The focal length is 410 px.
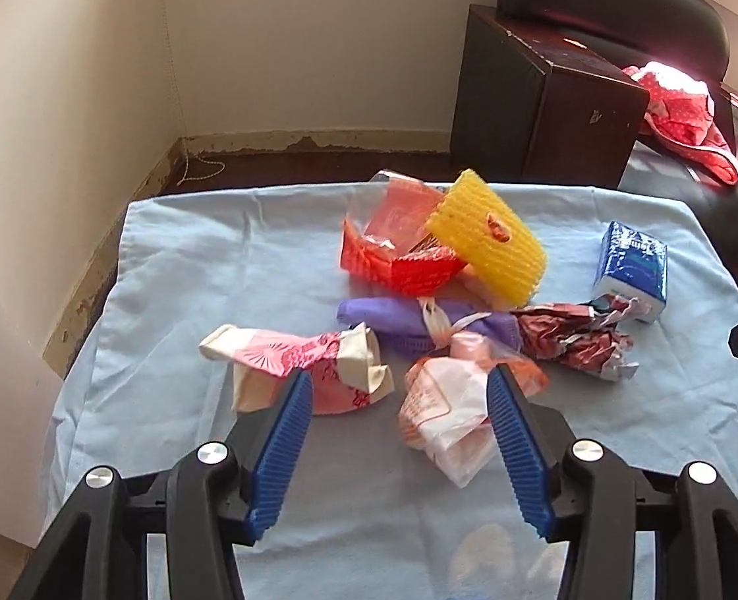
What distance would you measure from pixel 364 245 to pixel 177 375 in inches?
5.26

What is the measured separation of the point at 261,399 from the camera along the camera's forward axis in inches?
7.87

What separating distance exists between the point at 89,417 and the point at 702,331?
413 millimetres

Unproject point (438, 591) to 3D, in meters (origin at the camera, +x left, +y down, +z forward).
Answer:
(-0.027, 0.128, 0.142)

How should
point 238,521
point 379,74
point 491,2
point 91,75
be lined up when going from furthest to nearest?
point 379,74, point 491,2, point 91,75, point 238,521

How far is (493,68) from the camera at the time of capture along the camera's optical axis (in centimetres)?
72.6

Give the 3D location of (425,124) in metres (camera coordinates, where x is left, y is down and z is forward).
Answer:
(-0.184, -0.587, 1.270)

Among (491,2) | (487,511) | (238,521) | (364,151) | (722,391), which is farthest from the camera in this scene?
(364,151)

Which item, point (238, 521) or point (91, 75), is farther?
point (91, 75)

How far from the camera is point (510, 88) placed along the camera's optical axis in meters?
0.62

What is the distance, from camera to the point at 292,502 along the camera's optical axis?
171 millimetres

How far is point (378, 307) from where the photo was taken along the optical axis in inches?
8.37

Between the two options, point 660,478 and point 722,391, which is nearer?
point 660,478

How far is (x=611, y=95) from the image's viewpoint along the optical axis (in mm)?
464

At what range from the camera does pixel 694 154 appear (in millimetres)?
664

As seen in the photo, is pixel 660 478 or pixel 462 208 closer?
pixel 660 478

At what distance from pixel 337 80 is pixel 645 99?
3.107 ft

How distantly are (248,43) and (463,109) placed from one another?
0.69 meters

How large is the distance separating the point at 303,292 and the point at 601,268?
203 mm

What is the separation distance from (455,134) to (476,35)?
365mm

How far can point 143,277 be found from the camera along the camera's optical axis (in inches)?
9.49

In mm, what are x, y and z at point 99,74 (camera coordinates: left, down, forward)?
(698, -545, 743)

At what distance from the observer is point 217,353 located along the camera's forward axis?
179mm
